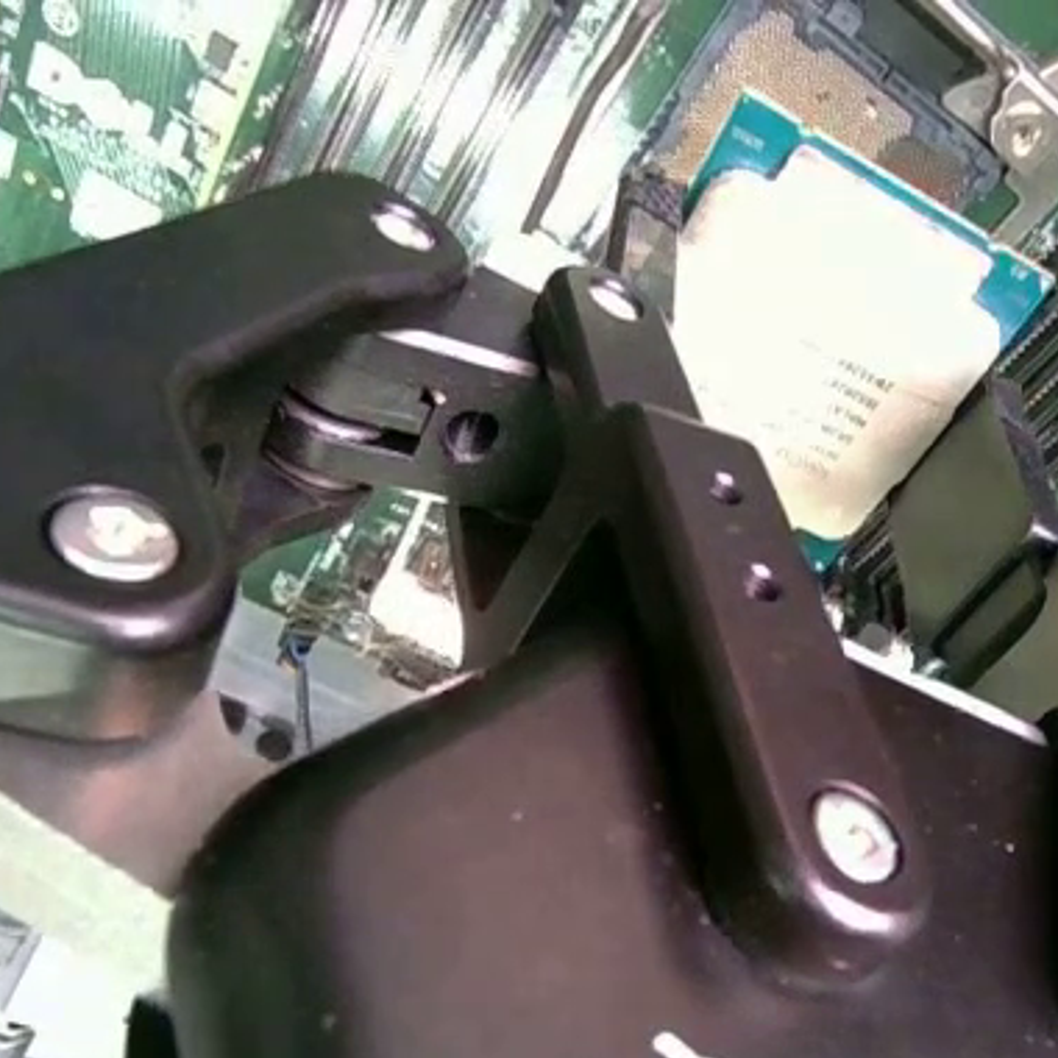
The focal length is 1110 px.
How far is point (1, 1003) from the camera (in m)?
0.235
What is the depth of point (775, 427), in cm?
13.7
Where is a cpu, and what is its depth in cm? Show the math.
Position in the image: (856, 279)
Endpoints: (680, 245), (947, 416)
Span in pixels = sqrt((947 - 680)^2 + (416 - 245)^2) = 317 px
Physical span ≈ 3.9 cm
Depth = focal length * physical span / span in pixels = 1110 * 3.9 / 317 = 13.7 cm
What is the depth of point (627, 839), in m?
0.062
